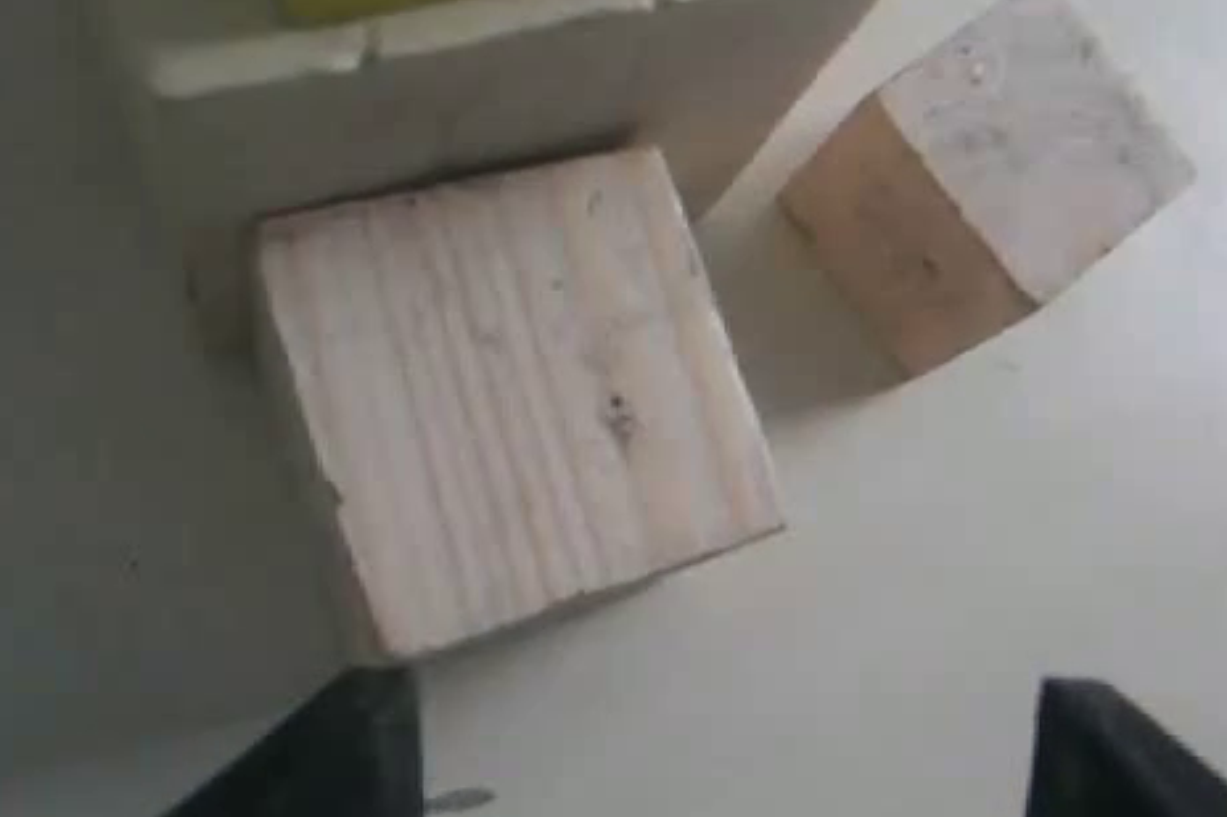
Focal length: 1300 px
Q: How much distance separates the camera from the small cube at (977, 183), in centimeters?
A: Roughly 18.3 centimeters from the viewpoint.
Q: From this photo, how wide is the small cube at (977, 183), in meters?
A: About 0.053 meters.
